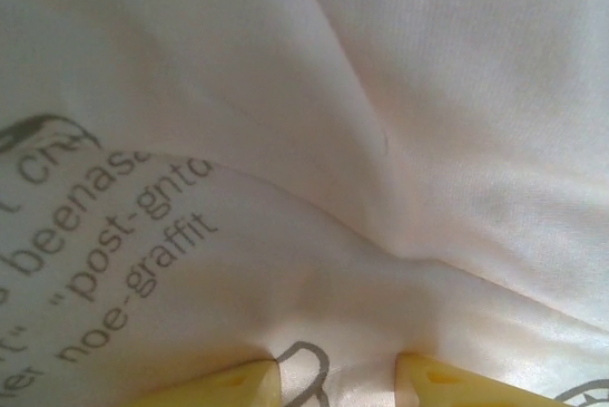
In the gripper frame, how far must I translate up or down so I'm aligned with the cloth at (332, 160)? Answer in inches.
up: 1.9

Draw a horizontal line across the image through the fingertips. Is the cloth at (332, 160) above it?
yes

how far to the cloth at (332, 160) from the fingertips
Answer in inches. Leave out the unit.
1.9

